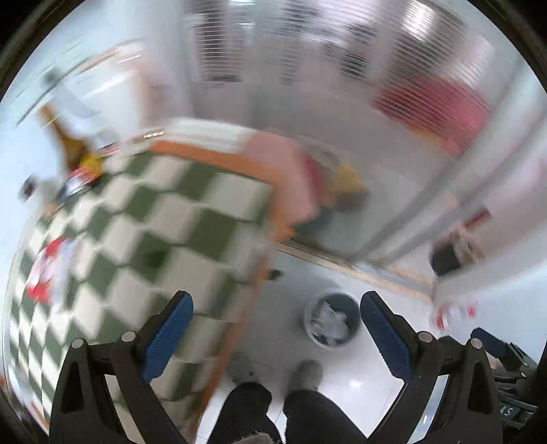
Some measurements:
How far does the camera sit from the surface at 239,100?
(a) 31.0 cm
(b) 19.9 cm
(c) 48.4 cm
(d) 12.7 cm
c
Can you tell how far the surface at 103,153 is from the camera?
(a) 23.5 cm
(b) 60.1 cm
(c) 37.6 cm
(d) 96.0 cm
c
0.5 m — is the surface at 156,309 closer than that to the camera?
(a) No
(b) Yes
b
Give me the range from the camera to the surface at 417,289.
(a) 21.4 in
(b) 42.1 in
b
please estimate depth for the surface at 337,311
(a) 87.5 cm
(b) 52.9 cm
a
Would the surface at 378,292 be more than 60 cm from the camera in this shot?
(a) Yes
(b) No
a
